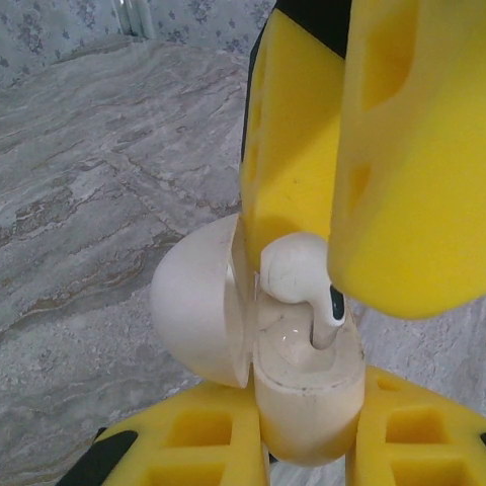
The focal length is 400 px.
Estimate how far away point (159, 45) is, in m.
0.626
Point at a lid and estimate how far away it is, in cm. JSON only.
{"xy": [203, 282], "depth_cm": 6.8}
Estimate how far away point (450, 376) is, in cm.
25.2
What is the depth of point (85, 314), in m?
0.275
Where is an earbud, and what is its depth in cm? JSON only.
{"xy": [295, 277], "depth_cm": 7.0}
